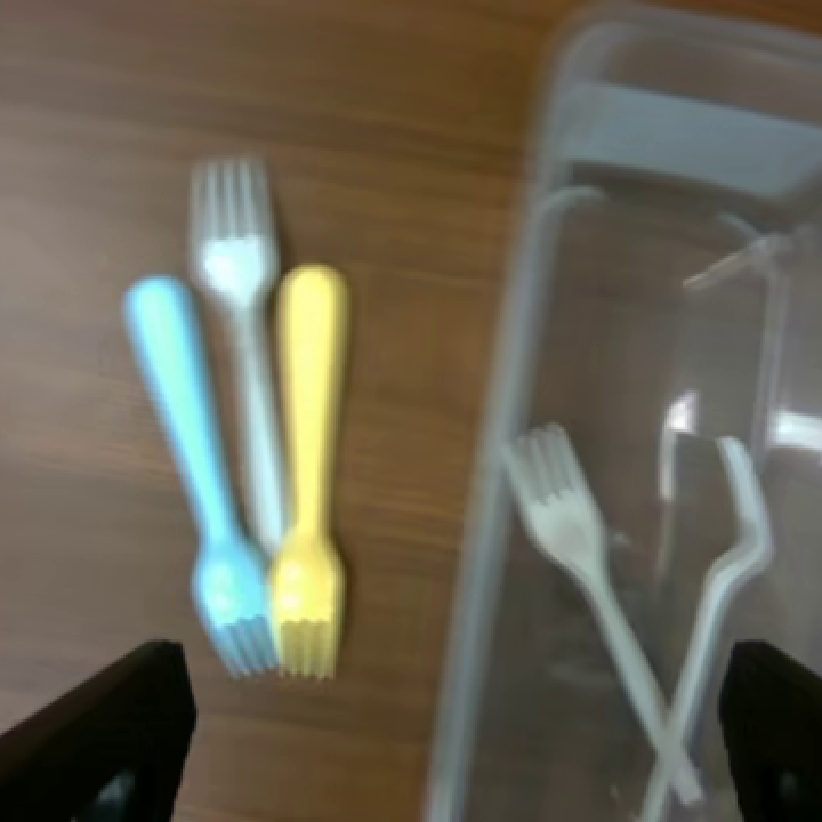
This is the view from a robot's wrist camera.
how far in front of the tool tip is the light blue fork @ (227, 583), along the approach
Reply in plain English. Still 155mm.
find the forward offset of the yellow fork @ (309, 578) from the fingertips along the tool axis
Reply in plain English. Looks like 156mm.
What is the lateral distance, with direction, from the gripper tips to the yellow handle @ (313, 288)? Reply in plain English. Around 59mm to the left.
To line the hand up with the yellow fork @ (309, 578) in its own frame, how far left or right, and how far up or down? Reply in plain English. The sideways and vertical offset from the gripper's axis to the yellow fork @ (309, 578) is 59mm to the left and 110mm down.
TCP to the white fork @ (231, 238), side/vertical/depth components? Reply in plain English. Estimate: 91mm to the left, 6mm up and 219mm forward.
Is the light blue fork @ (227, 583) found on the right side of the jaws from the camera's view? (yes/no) No.
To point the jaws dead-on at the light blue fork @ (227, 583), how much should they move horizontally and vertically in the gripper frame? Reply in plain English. To line the gripper up with the light blue fork @ (227, 583) in its own frame, it should move 91mm to the left and 111mm down.
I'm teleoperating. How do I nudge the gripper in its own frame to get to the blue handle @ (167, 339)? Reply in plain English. In the end effector's own frame, reaching the blue handle @ (167, 339) takes a move of 115mm to the left, 28mm down and 198mm forward.
